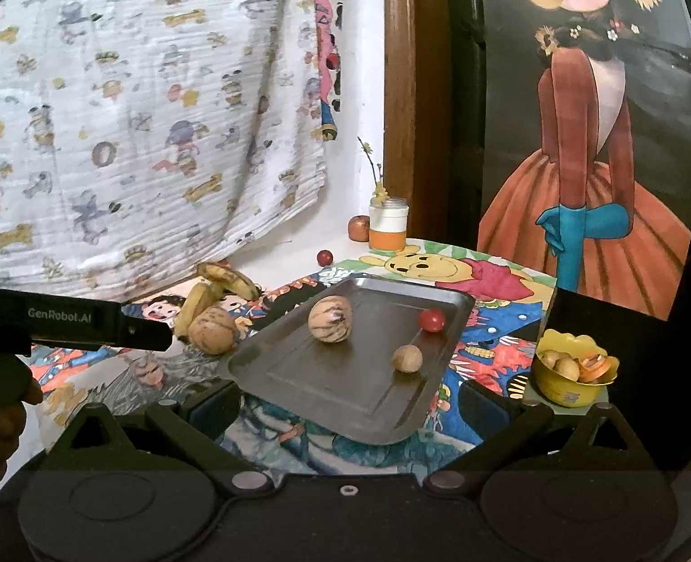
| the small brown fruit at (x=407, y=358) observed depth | 31.4 centimetres |
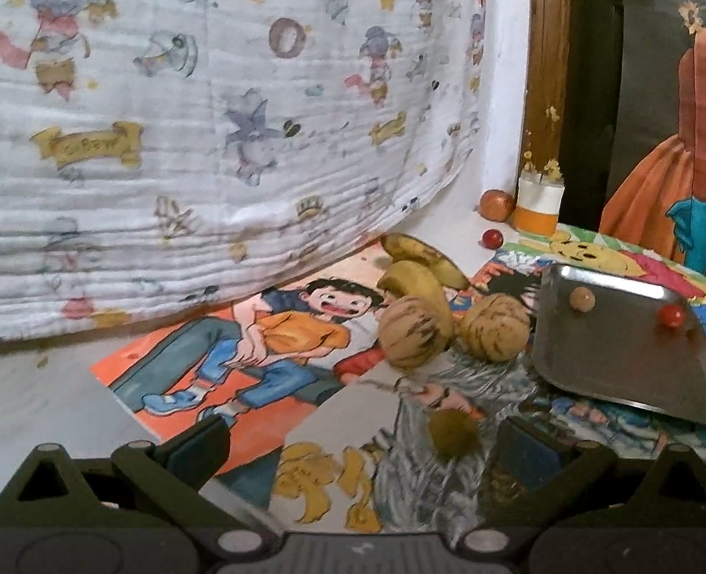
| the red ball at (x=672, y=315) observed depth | 37.4 centimetres |
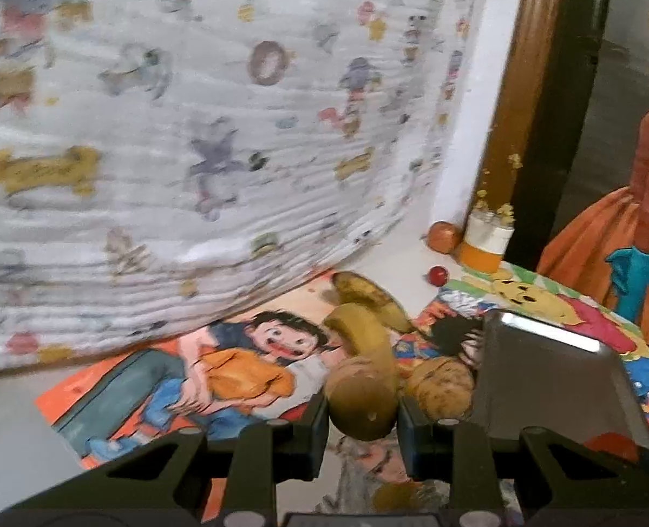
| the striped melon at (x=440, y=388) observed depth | 28.1 centimetres |
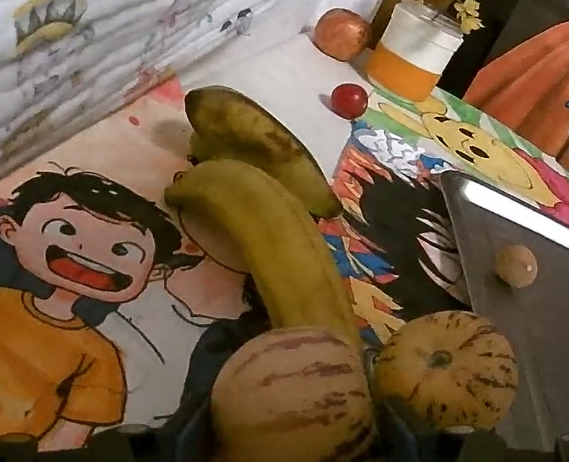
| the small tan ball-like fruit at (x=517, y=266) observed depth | 32.3 centimetres |
